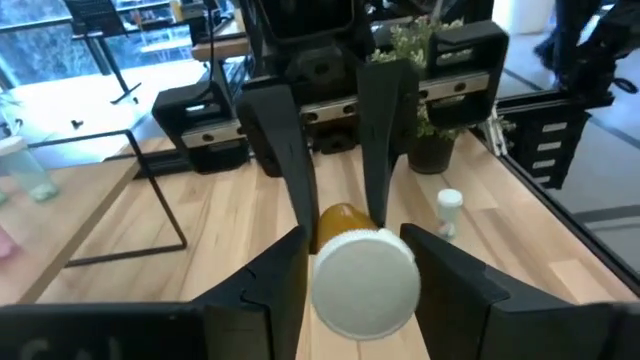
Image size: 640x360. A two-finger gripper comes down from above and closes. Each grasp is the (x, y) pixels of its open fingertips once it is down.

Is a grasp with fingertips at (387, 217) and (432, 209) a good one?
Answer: No

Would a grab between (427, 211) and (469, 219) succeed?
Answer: Yes

